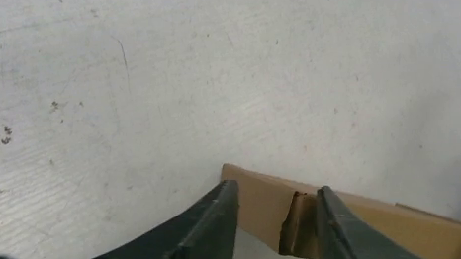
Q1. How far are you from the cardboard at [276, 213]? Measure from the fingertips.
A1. Approx. 11 mm.

